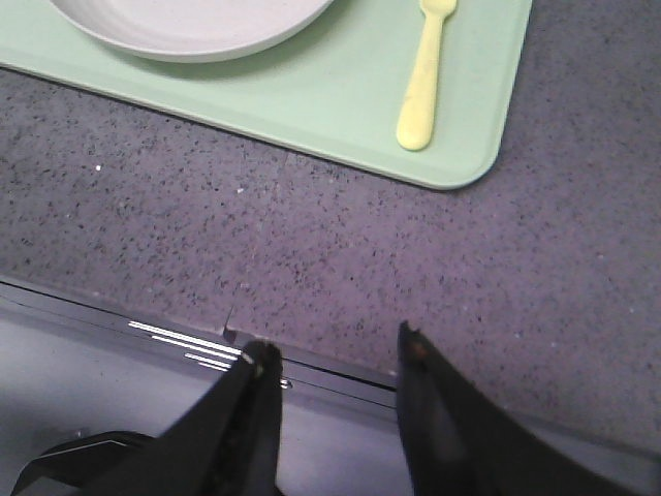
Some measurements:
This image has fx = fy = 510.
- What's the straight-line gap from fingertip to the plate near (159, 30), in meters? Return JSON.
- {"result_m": 0.309}
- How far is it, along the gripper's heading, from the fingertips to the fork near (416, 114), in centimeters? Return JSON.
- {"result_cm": 23.3}
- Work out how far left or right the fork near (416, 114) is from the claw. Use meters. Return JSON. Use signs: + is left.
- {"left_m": -0.052}
